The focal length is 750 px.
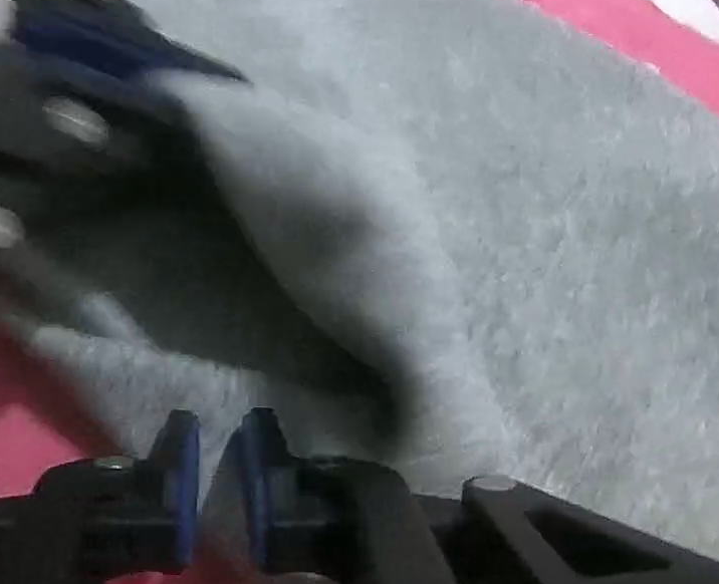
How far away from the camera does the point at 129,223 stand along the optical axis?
0.619 feet

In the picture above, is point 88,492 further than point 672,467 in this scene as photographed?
No

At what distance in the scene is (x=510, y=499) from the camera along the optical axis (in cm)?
9.0

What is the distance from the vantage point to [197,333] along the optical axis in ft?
0.586

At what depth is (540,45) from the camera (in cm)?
22.6

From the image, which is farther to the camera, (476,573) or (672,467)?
(672,467)

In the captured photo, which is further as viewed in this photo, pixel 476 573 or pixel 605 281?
pixel 605 281

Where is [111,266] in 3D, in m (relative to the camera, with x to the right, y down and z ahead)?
(-0.064, -0.007, 0.184)

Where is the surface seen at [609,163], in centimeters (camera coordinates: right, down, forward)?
(7.8, -3.8, 21.9)

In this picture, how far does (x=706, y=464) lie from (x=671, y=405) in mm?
19

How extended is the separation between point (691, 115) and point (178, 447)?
0.632 ft

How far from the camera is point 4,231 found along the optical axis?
12.2 centimetres

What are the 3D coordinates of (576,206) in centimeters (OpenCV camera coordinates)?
(6.5, -2.4, 21.2)

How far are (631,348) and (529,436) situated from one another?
1.60 inches

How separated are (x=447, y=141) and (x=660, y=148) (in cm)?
7.0

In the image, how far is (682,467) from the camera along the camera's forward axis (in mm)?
177

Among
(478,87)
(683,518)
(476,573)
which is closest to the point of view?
(476,573)

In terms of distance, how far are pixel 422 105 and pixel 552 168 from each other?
4.5 cm

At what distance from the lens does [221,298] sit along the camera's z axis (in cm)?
18.3

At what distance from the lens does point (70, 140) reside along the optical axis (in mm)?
131

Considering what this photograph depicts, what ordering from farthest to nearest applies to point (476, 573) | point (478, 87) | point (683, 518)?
point (478, 87)
point (683, 518)
point (476, 573)

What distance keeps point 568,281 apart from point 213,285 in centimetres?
9.7

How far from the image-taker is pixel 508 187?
21.5cm
